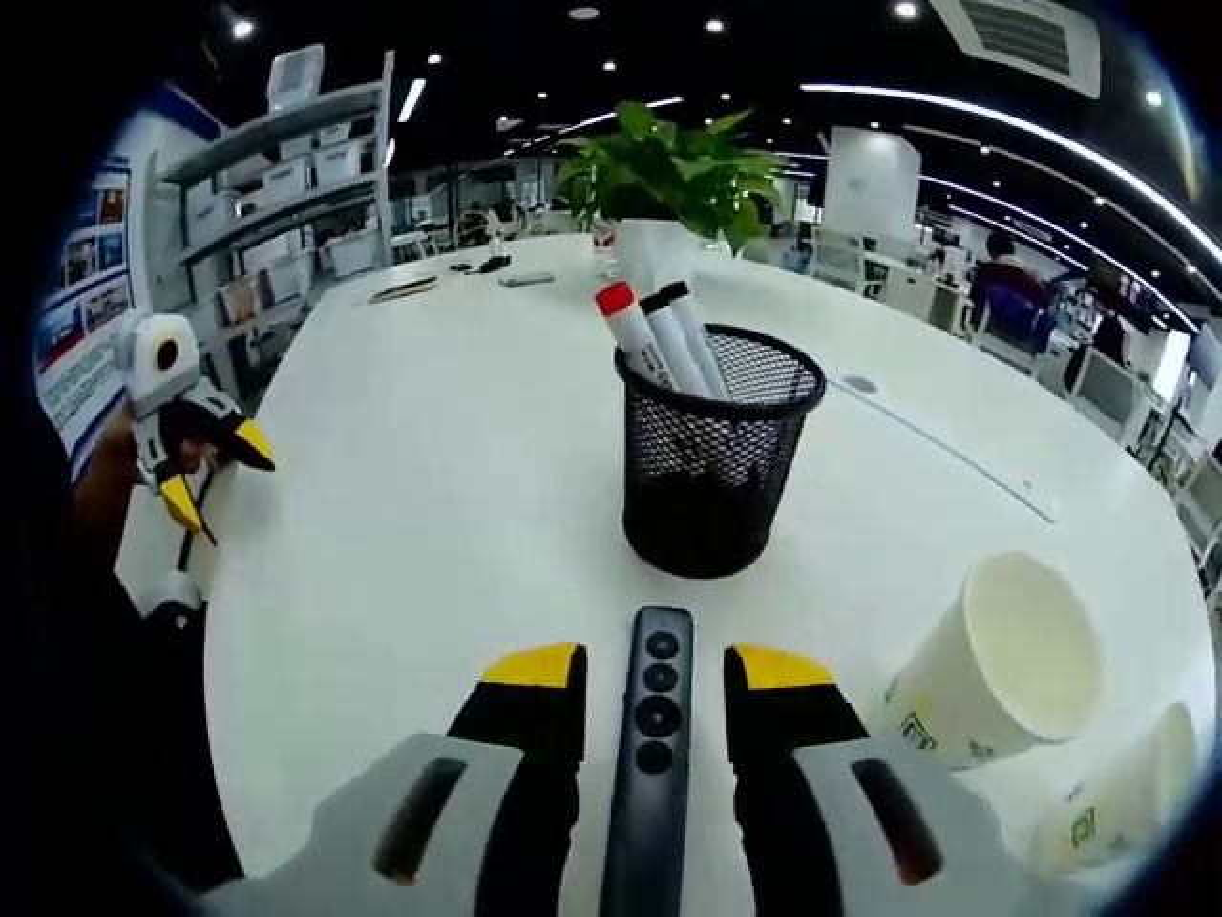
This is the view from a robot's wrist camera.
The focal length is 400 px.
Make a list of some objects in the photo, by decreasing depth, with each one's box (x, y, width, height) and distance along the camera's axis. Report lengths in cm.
1. white storage bin: [325, 229, 53, 50], 160.5 cm
2. green potted plant: [558, 101, 219, 195], 47.0 cm
3. whiteboard marker: [659, 281, 72, 120], 17.7 cm
4. whiteboard marker: [640, 294, 70, 103], 16.8 cm
5. black mesh pen holder: [615, 325, 212, 254], 15.4 cm
6. whiteboard marker: [596, 281, 82, 109], 13.9 cm

